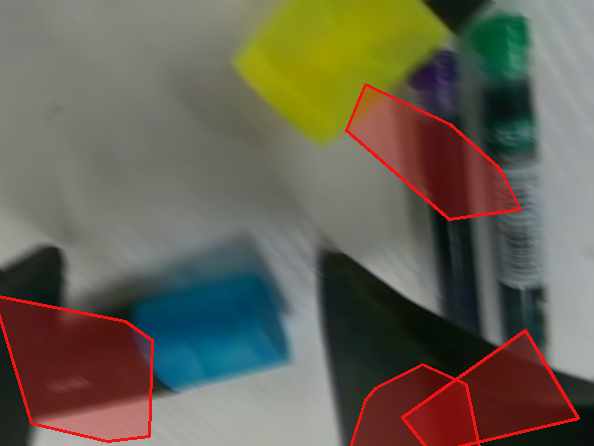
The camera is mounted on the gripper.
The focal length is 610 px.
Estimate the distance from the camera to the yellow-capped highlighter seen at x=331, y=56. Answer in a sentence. Measured from the camera, the yellow-capped highlighter seen at x=331, y=56 is 10.8 cm away.
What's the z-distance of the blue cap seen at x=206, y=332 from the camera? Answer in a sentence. In camera coordinates, the blue cap seen at x=206, y=332 has a depth of 14.3 cm.
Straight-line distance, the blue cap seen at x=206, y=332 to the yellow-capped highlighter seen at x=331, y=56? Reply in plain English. Straight-line distance, the blue cap seen at x=206, y=332 to the yellow-capped highlighter seen at x=331, y=56: 7.1 cm.
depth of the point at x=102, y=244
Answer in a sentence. Looking through the camera, the point at x=102, y=244 is about 14.8 cm away.
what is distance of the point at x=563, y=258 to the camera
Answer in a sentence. In camera coordinates, the point at x=563, y=258 has a depth of 15.0 cm.
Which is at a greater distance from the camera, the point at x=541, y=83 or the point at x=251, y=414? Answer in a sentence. Of the point at x=541, y=83 and the point at x=251, y=414, the one with the larger depth is the point at x=251, y=414.
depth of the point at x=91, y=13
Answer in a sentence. From where the picture was taken, the point at x=91, y=13 is about 11.8 cm away.
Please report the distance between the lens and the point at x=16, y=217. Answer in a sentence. In camera coordinates, the point at x=16, y=217 has a depth of 14.3 cm.
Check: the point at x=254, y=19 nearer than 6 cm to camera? no
